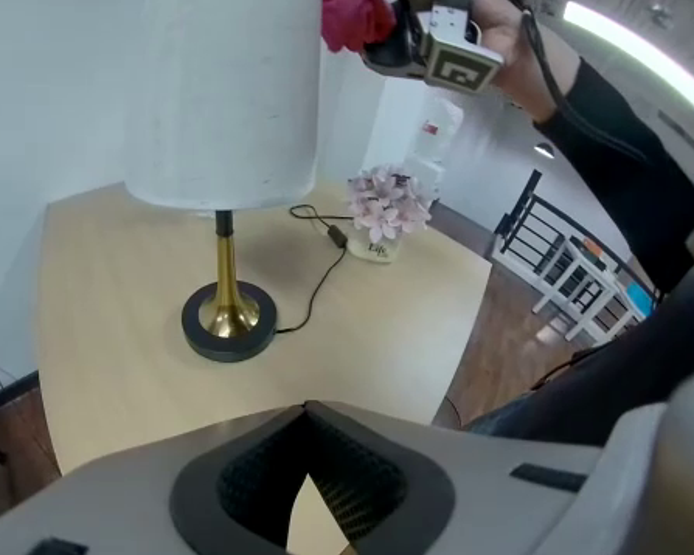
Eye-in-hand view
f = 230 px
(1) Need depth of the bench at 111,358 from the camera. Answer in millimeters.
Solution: 194 mm
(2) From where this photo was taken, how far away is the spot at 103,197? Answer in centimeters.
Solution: 43.8 cm
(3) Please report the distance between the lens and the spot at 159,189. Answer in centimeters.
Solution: 10.5 cm
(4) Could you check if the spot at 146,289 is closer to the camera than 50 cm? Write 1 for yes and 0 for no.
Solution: 1
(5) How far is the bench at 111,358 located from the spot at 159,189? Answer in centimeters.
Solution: 26.1 cm
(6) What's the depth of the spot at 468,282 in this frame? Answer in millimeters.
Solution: 605 mm
